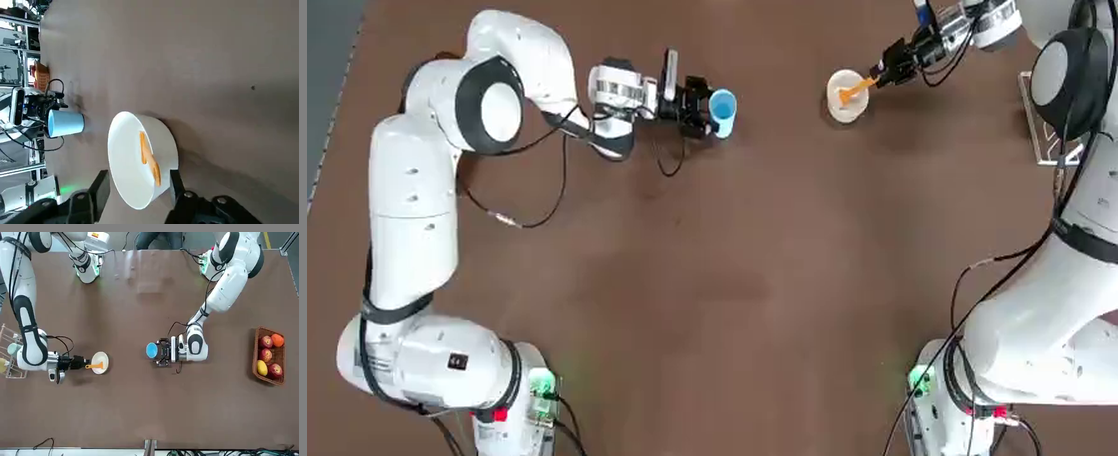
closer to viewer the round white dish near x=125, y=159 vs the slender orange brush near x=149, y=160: the slender orange brush
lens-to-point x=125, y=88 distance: 32 cm
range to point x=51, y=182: 101 cm
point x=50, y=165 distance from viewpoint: 125 cm
